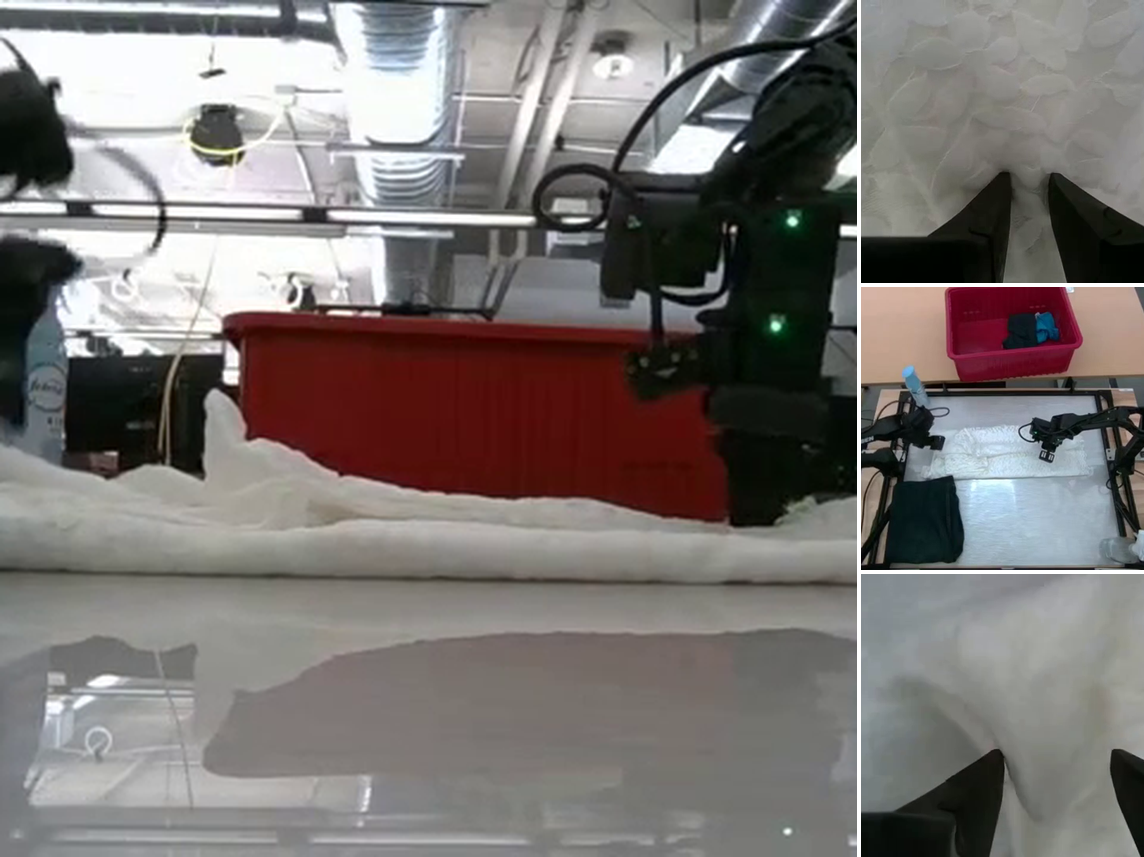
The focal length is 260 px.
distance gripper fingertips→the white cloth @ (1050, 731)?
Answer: 5.4 cm
